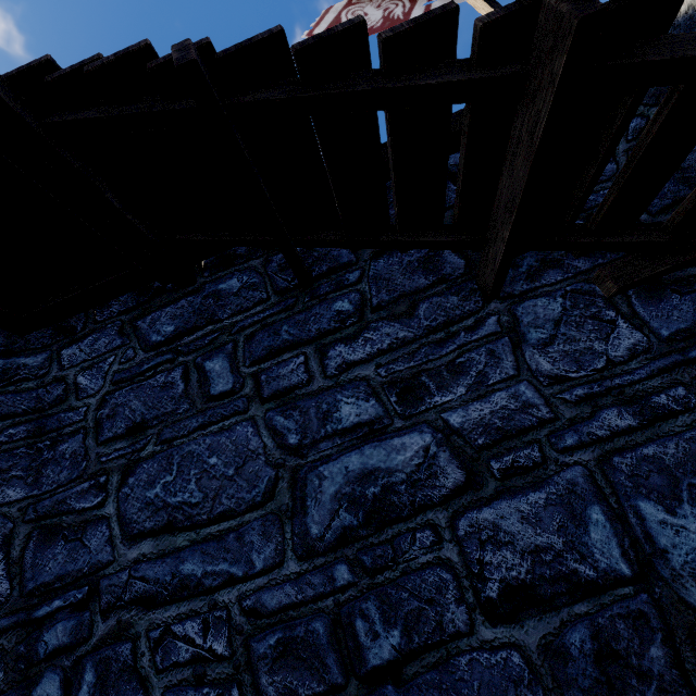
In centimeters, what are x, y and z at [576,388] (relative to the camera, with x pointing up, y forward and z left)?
(-27, 228, -150)

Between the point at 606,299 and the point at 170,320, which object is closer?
the point at 606,299

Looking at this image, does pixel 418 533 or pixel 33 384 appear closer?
pixel 418 533

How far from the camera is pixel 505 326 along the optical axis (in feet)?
8.31

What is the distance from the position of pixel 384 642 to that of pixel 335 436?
118 cm

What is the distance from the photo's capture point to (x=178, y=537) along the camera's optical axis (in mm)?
2400

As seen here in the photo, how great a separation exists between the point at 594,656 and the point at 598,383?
1.48 meters

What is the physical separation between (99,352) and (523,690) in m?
3.86

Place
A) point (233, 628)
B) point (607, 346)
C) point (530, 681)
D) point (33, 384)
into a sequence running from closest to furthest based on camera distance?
point (530, 681) → point (233, 628) → point (607, 346) → point (33, 384)

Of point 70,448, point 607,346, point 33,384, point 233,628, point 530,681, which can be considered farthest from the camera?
point 33,384

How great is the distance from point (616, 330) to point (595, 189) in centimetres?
127

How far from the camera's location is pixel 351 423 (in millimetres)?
2477

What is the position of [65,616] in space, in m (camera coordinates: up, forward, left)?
(-1.81, 2.35, 1.90)

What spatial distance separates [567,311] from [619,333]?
1.12 feet

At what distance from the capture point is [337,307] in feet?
9.44

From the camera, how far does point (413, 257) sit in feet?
9.59

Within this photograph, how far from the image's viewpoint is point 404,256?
2.95 m

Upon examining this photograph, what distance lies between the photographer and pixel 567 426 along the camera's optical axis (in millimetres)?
2199

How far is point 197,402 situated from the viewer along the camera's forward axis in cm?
278

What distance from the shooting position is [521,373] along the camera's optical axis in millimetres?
2383

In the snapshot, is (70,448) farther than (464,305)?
Yes

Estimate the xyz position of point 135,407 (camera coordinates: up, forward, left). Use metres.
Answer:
(-0.49, 2.88, 1.76)

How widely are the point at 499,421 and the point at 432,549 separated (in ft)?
2.95
